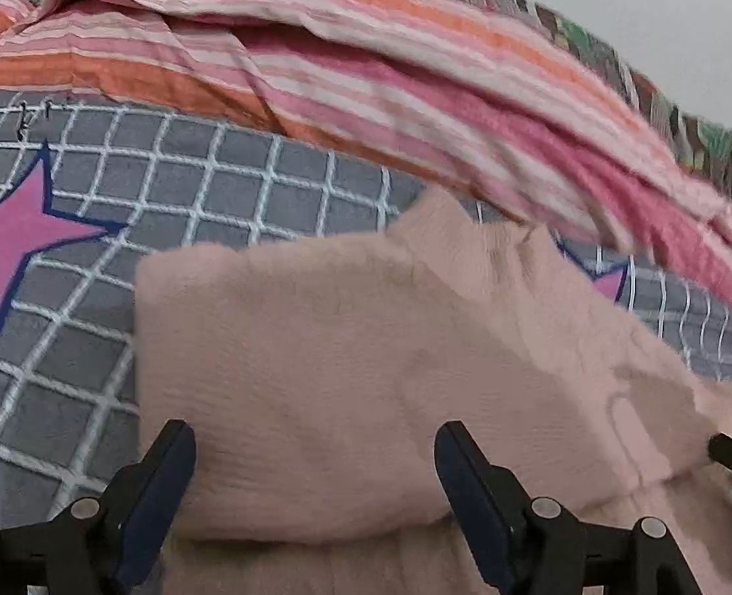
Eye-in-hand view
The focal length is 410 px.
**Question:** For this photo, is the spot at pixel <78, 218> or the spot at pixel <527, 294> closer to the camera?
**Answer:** The spot at pixel <78, 218> is nearer.

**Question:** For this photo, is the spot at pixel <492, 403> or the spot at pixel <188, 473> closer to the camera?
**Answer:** The spot at pixel <188, 473> is nearer.

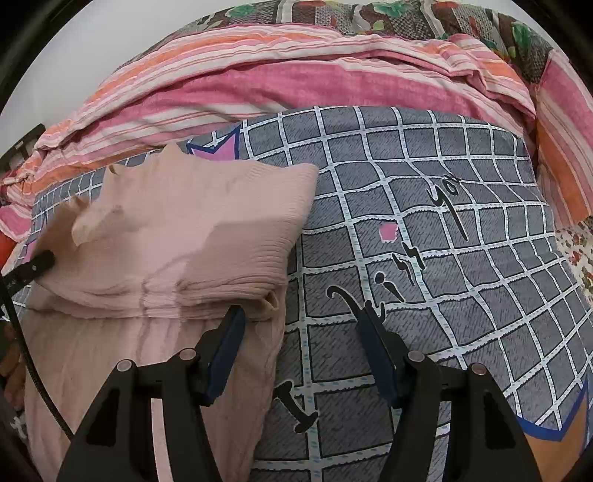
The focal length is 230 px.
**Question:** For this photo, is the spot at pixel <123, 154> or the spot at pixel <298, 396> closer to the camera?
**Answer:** The spot at pixel <298, 396> is nearer.

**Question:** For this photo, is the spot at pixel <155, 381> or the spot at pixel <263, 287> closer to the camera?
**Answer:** The spot at pixel <155, 381> is nearer.

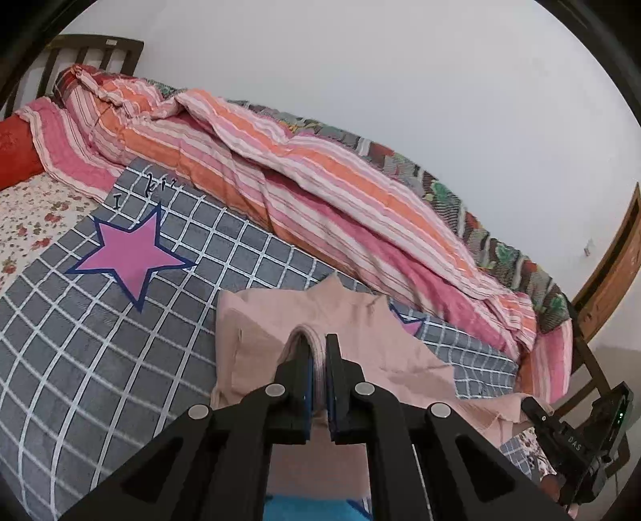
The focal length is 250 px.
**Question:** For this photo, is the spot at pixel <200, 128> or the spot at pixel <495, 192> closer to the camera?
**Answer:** The spot at pixel <200, 128> is nearer.

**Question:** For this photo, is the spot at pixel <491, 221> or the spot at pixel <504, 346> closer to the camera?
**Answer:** The spot at pixel <504, 346> is nearer.

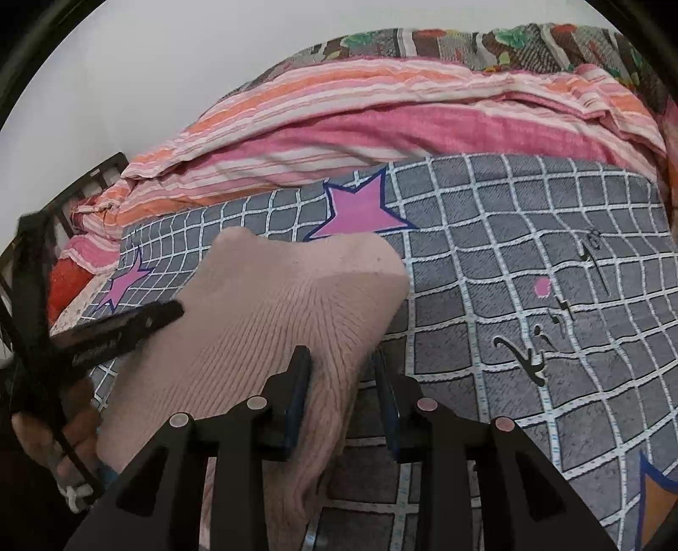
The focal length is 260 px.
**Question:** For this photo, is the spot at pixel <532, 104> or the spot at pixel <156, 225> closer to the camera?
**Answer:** The spot at pixel <532, 104> is nearer.

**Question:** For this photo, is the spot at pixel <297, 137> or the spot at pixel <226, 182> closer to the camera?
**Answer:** The spot at pixel <297, 137> is nearer.

